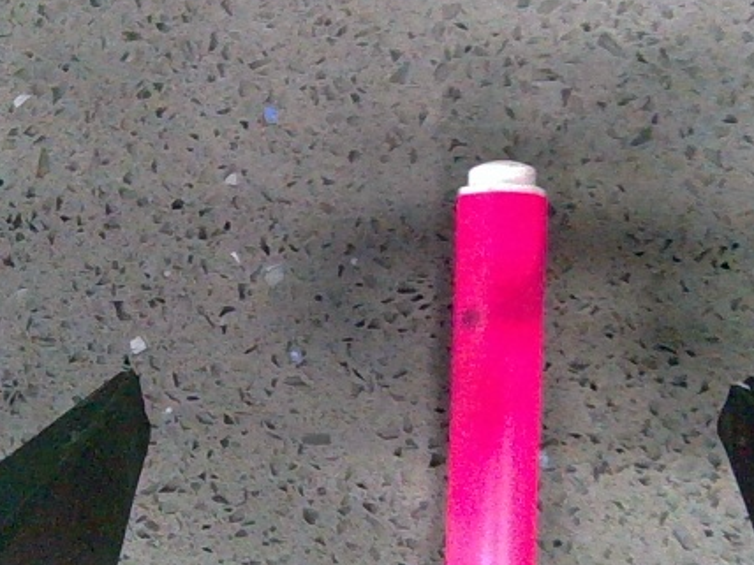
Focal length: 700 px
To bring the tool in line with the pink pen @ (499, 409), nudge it right.
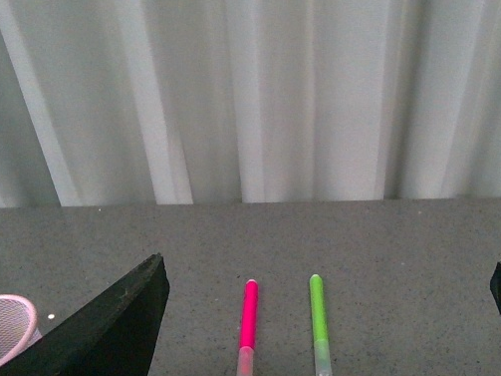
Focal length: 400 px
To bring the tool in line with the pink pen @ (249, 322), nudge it left.
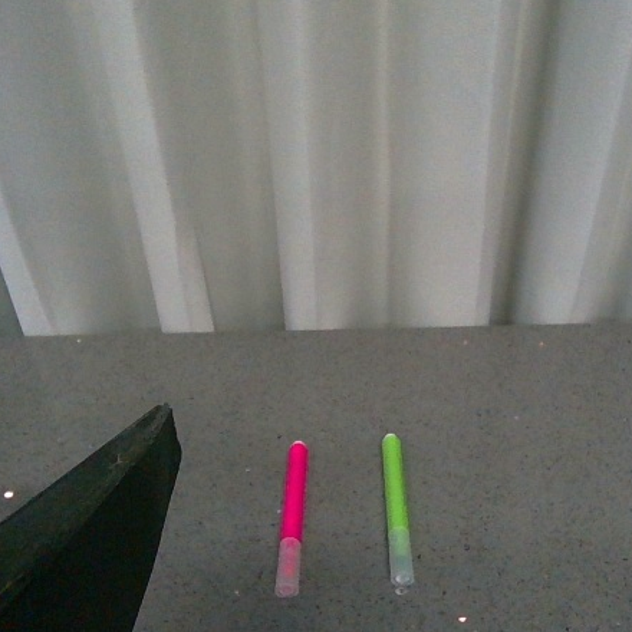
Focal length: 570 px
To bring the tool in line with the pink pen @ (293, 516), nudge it left.
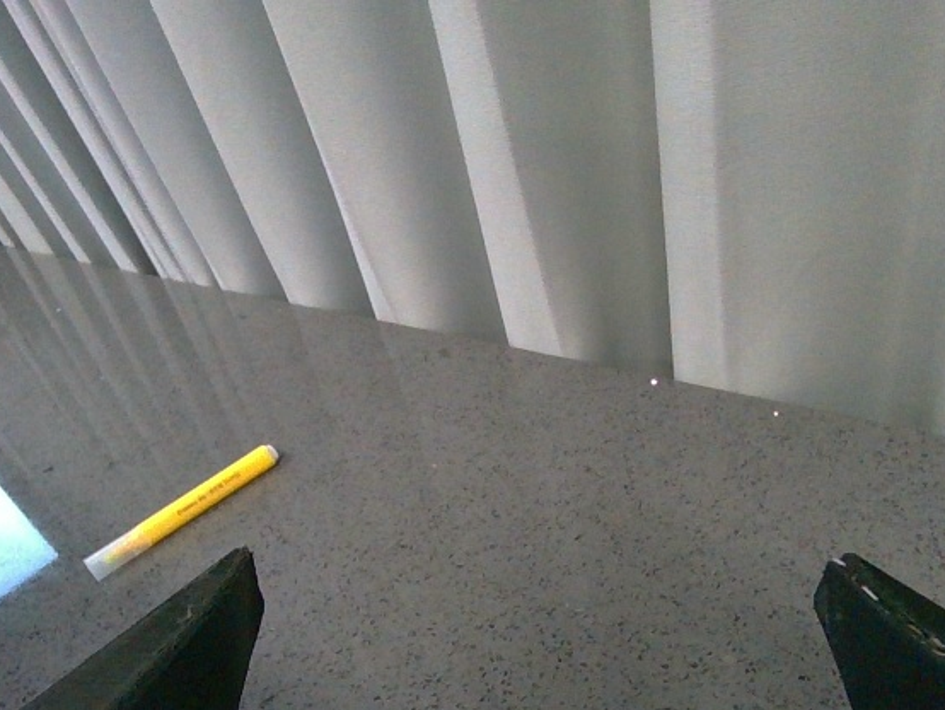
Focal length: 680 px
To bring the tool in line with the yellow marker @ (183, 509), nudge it left.
